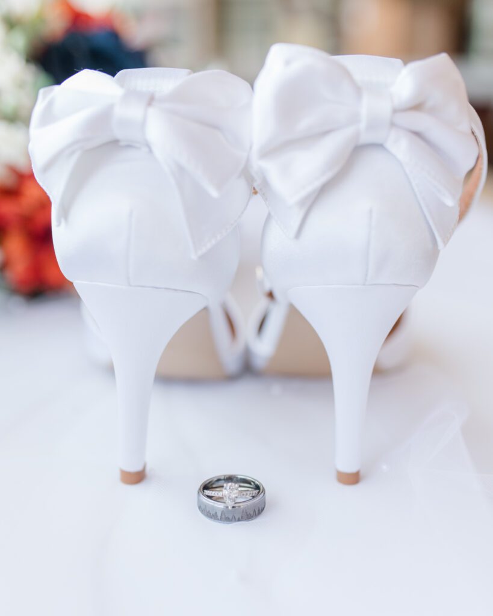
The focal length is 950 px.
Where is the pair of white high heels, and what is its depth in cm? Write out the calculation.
Position in the image: (196, 191)
Endpoints: (54, 240), (486, 167)
Apparent size = sqrt((486 - 54)^2 + (240 - 167)^2) = 438 px
Real size: about 15.8 cm
Depth = focal length * real size / apparent size = 950 * 15.8 / 438 = 34.3 cm
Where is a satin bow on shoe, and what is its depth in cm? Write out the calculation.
Position in the image: (356, 118)
Endpoints: (254, 116), (475, 139)
Apparent size = sqrt((475 - 254)^2 + (139 - 116)^2) = 222 px
Real size: about 7.9 cm
Depth = focal length * real size / apparent size = 950 * 7.9 / 222 = 33.8 cm
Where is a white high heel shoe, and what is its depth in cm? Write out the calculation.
Position in the image: (360, 201)
Endpoints: (341, 481), (366, 56)
Apparent size = sqrt((366 - 341)^2 + (481 - 56)^2) = 426 px
Real size: about 15.3 cm
Depth = focal length * real size / apparent size = 950 * 15.3 / 426 = 34.1 cm
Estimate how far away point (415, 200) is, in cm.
34.4
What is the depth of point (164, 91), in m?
0.350
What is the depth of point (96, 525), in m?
0.353
